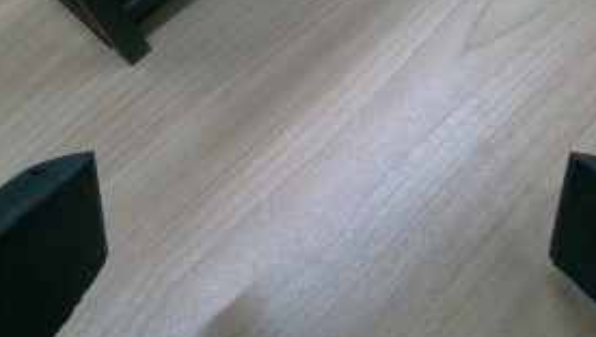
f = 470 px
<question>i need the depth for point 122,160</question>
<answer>Roughly 11.2 cm.</answer>
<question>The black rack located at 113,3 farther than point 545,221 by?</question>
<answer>Approximately 3.6 cm.</answer>
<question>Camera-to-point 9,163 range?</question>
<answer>Point 9,163 sits about 12.1 cm away.</answer>
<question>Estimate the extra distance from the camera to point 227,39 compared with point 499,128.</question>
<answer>Point 227,39 is 3.5 cm farther back.</answer>
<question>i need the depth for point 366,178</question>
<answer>It's 9.4 cm away.</answer>
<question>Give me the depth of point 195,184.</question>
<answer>Roughly 10.3 cm from the viewpoint.</answer>
